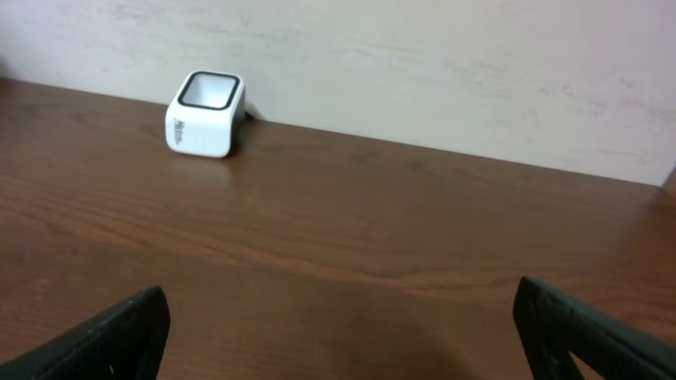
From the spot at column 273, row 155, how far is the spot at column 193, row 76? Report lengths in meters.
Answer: 0.164 m
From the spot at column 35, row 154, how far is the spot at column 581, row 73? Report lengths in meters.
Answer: 0.783 m
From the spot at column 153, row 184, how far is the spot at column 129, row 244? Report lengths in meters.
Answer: 0.106 m
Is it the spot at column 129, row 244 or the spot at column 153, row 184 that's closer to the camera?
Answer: The spot at column 129, row 244
